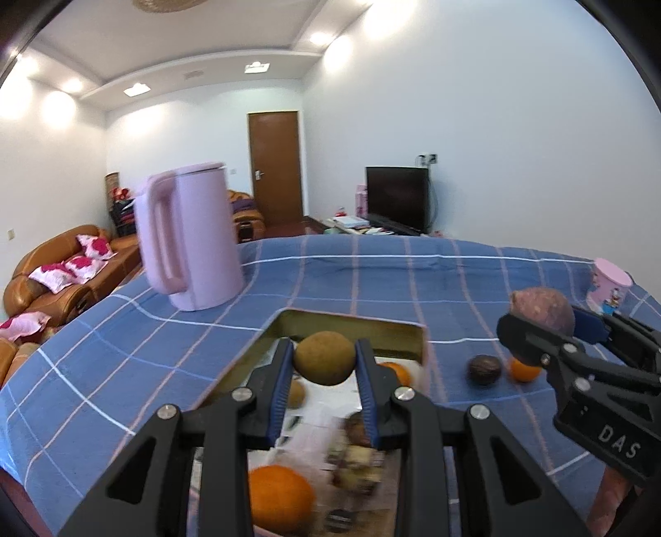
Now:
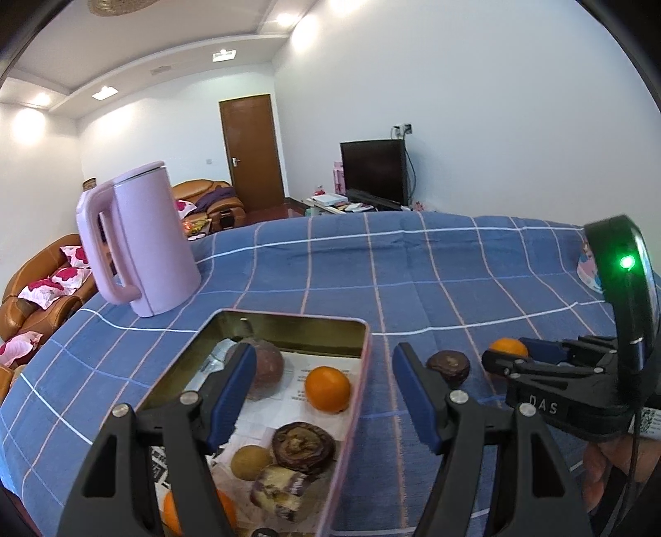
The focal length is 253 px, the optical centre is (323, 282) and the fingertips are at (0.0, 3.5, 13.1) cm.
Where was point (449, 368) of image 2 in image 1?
[485, 368]
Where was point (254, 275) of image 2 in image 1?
[301, 283]
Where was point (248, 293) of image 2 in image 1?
[298, 299]
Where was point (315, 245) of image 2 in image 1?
[361, 261]
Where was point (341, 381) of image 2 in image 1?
[404, 375]
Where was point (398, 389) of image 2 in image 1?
[444, 385]
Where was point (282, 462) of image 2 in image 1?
[357, 443]
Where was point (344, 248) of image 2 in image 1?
[386, 266]
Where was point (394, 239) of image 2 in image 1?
[431, 262]
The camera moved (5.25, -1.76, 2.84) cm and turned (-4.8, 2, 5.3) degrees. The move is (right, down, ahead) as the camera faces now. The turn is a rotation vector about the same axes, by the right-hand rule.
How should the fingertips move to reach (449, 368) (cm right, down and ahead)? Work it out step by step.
In image 1: (485, 368)
Lens distortion: too large to triangulate
Depth by eye ≈ 17.0 cm
Right of the camera ≈ 9.7 cm
Down from the camera ≈ 6.6 cm
From the fingertips = (right, down, depth) - fingertips = (9.7, 6.6, 17.0) - (0.0, 3.5, 13.1) = (9.7, 3.1, 3.9) cm
Between the fingers? no
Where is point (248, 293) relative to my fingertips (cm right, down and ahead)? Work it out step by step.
In image 1: (298, 299)
Lens distortion: small
Corrected for the turn = (298, 299) rotated by (4.8, -2, -5.3) degrees = (290, 280)
Disparity in x = 290 - 248 = 42 px
Pixels from centre = 290 - 323 = -33 px
Depth = (focal length · move right - pixels from centre · move ahead) / disparity = (253 · 5.25 - (-33) · 2.84) / 42 = (1328.25 - (-93.72)) / 42 = 1421.97 / 42 = 33.9 cm
Right of the camera ≈ -10.3 cm
Down from the camera ≈ 1.5 cm
From the fingertips = (right, down, depth) - fingertips = (-10.3, 1.5, 33.9) - (0.0, 3.5, 13.1) = (-10.3, -2.0, 20.8) cm
Between the fingers? no
